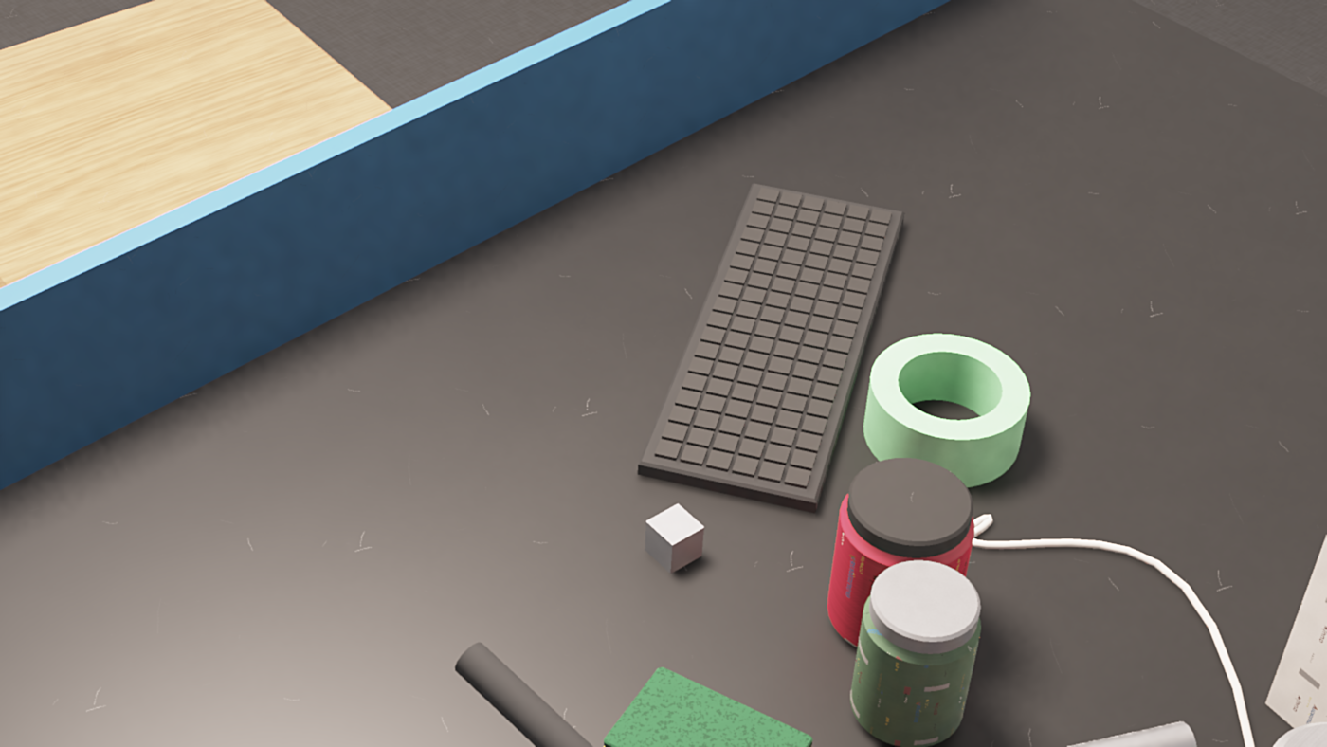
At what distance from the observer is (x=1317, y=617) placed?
1265 mm

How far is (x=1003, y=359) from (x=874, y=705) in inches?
13.38

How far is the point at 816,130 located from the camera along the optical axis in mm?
1811

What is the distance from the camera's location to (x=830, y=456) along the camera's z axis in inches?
58.23

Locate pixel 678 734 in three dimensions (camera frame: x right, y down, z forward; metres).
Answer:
(0.009, 0.219, 1.248)

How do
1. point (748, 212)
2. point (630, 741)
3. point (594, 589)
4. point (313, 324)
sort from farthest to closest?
point (748, 212) > point (313, 324) > point (594, 589) > point (630, 741)

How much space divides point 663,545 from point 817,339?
25.5 centimetres

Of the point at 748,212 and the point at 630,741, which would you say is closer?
the point at 630,741

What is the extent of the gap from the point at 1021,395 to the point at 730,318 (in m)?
0.237

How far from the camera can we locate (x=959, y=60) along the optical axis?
190.8 cm

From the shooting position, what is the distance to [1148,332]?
1618mm

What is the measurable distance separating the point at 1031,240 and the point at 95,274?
75.8cm

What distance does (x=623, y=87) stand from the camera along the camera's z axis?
1697 millimetres

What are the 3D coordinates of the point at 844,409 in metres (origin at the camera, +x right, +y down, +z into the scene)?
(0.133, 0.026, 1.516)

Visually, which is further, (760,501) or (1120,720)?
(760,501)

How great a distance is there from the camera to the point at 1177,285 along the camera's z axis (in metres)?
1.665

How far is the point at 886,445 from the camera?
1.478m
